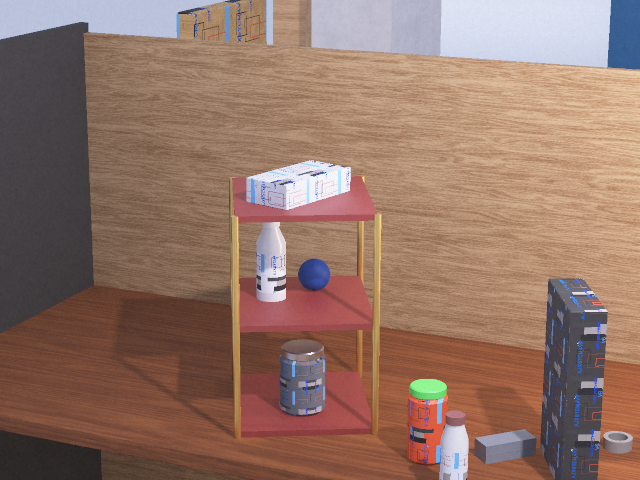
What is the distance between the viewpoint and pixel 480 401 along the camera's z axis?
259.1 centimetres

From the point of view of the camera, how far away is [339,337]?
2.91m

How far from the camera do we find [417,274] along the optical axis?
2911mm

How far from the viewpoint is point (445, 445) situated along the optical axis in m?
2.19

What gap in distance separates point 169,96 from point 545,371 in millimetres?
1097

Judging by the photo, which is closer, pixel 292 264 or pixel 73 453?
pixel 292 264

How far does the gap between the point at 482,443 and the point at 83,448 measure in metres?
1.24

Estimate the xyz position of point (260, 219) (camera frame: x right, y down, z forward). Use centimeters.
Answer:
(-9.6, -3.3, 233.4)

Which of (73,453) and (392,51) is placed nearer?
(73,453)

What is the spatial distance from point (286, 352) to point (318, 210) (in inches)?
10.52

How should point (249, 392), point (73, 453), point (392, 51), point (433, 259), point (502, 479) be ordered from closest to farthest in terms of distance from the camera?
point (502, 479) < point (249, 392) < point (433, 259) < point (73, 453) < point (392, 51)

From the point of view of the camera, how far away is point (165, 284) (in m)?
3.16

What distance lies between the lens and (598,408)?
2201 millimetres

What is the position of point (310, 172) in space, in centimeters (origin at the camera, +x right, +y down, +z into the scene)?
(-1.6, -11.4, 244.3)

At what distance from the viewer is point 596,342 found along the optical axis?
217.1 cm

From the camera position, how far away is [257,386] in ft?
8.62

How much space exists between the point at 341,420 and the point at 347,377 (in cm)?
20.1

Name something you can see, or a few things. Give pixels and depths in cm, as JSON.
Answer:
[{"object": "bottle", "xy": [454, 447], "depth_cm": 218.5}, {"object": "ball", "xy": [314, 274], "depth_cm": 253.2}]
